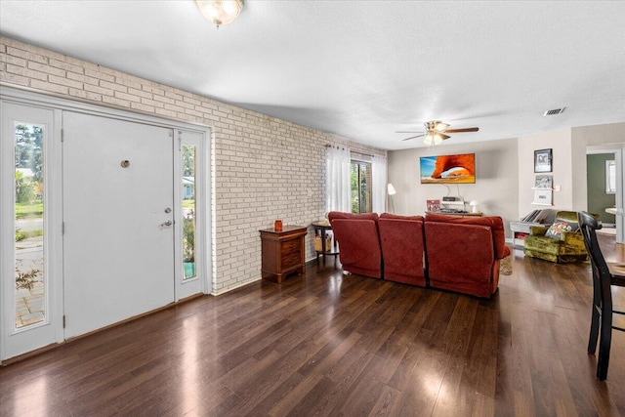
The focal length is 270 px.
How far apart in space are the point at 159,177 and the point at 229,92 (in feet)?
4.08

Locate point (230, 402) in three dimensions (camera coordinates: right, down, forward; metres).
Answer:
(-0.50, 1.19, 1.64)

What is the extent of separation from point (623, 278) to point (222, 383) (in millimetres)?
2750

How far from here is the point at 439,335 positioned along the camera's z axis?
7.79 ft

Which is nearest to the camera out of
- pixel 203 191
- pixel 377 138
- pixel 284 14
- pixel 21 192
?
pixel 284 14

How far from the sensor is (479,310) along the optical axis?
112 inches

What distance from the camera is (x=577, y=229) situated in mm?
4367

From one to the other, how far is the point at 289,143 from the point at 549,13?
130 inches

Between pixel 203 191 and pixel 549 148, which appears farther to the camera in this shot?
pixel 549 148

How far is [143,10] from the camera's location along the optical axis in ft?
5.52

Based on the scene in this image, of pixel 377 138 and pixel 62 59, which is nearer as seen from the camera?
pixel 62 59

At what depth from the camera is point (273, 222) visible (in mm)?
4211

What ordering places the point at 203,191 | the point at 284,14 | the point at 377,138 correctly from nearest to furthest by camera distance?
1. the point at 284,14
2. the point at 203,191
3. the point at 377,138

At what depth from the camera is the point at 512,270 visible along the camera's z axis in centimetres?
412

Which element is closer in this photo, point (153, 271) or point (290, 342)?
point (290, 342)

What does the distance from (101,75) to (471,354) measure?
13.0 ft

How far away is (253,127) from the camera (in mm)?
3840

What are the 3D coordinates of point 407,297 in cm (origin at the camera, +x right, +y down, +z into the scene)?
(114, 107, 321)

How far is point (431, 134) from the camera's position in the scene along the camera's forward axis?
4.33 m

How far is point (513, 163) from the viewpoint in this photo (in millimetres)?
5879

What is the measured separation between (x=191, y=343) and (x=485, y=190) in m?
6.62

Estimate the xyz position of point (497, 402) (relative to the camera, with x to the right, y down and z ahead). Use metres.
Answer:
(1.10, 1.16, 1.60)

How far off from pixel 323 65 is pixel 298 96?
0.82 meters
